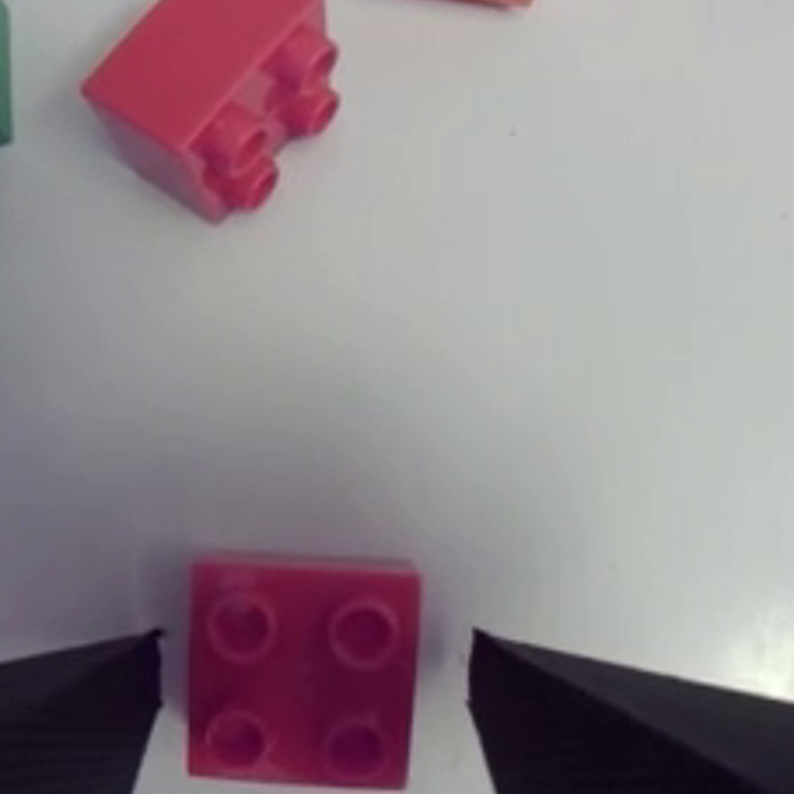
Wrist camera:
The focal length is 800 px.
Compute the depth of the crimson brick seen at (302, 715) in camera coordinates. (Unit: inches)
Around 4.2 inches.
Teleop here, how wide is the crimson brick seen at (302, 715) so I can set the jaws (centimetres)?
Around 3.1 centimetres.
